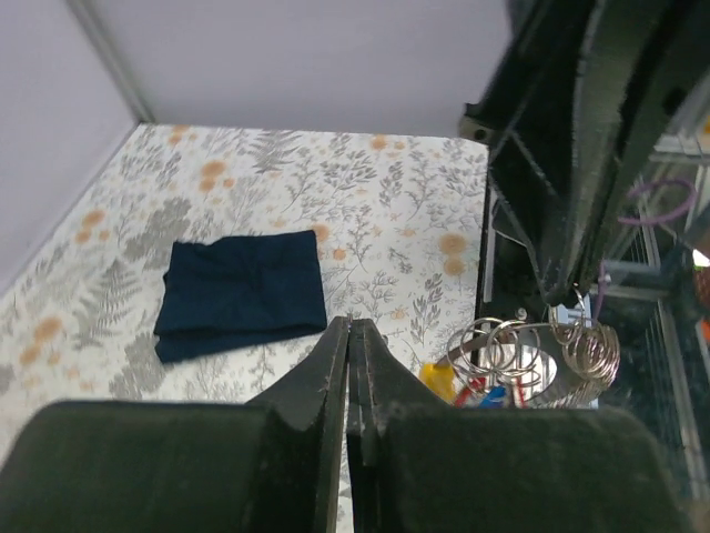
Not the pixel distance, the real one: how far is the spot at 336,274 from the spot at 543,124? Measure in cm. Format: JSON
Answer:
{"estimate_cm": 44.9}
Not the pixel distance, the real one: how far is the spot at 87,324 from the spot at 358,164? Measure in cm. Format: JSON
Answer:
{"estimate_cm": 48.5}
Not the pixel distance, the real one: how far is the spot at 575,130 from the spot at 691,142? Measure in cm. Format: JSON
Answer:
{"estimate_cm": 71.3}
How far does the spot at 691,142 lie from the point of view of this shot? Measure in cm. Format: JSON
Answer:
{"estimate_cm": 67.9}
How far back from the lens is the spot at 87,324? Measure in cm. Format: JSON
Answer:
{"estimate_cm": 61.1}
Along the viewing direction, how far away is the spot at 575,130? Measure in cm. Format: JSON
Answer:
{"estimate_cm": 15.2}
